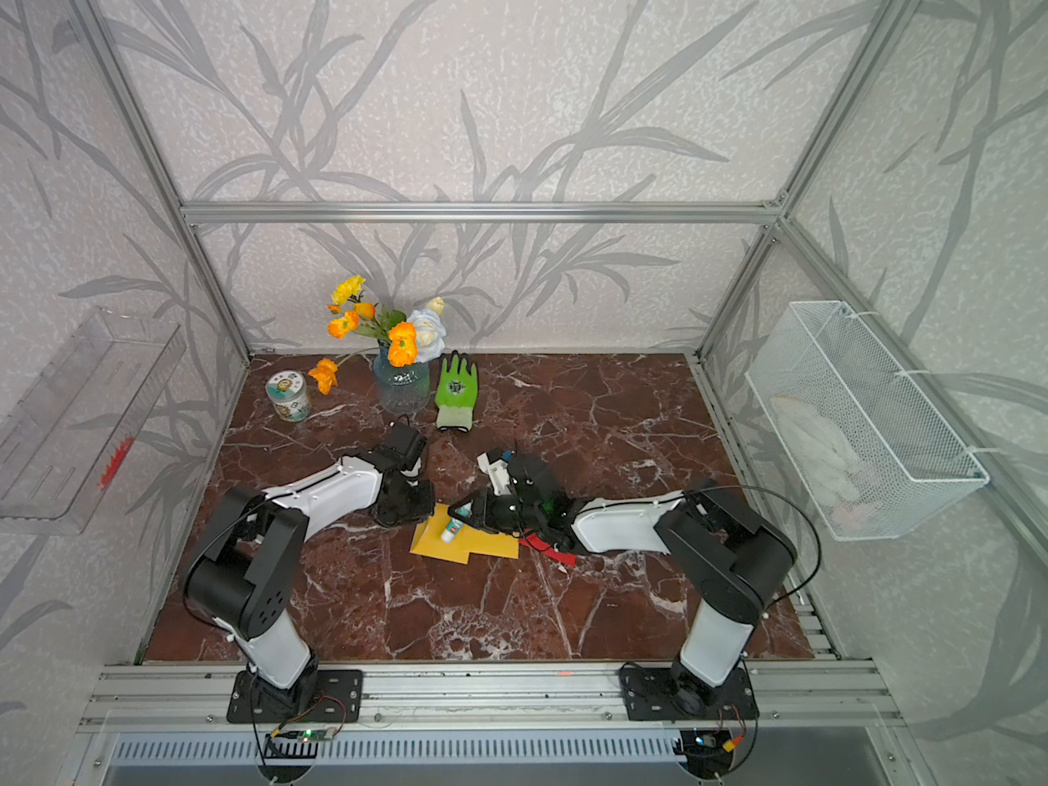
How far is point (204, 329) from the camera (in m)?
1.09
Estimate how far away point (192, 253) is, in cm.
100.8
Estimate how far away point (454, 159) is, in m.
0.91
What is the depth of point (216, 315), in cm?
113.3
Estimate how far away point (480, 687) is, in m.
0.78
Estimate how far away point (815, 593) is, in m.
0.90
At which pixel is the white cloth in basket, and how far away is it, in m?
(829, 465), 0.770 m
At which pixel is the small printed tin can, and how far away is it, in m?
(289, 395), 1.048 m
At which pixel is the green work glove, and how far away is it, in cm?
(456, 395), 113.8 cm
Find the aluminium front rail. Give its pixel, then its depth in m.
(805, 696), 0.765 m
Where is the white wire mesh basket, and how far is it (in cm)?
(864, 462), 77.7 cm
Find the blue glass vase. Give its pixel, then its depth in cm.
(409, 387), 103.4 cm
